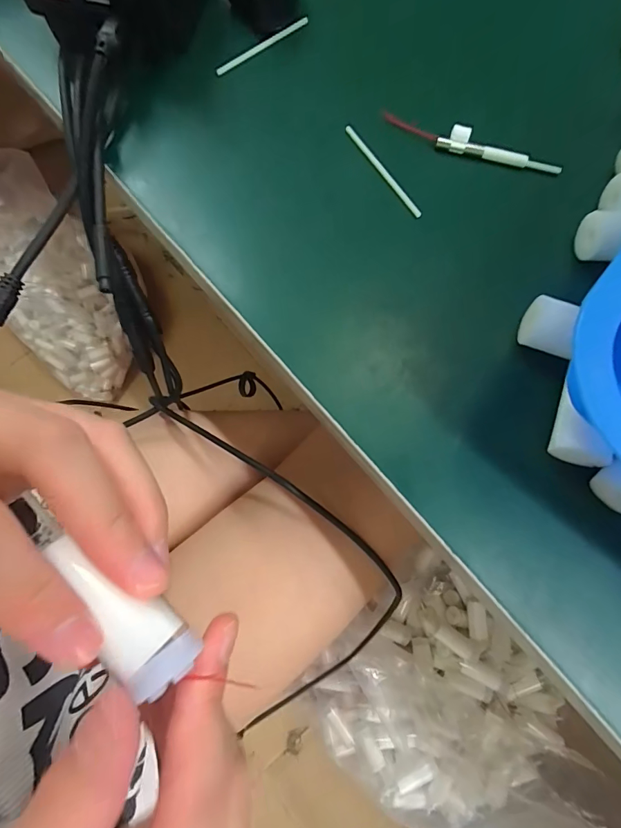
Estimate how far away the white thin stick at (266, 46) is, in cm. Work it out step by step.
Endpoints: (216, 73), (308, 19)
Physical size ≈ 5.6 cm
Size in pixels = √((308 − 216)² + (73 − 19)²) = 107 px
Focal length ≈ 400 px
Distance = focal length × physical size / size in pixels = 400 × 5.6 / 107 = 20.9 cm
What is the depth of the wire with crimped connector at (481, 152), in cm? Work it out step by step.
Endpoints: (390, 124), (561, 166)
Physical size ≈ 8.6 cm
Size in pixels = √((561 − 390)² + (166 − 124)²) = 176 px
Distance = focal length × physical size / size in pixels = 400 × 8.6 / 176 = 19.5 cm
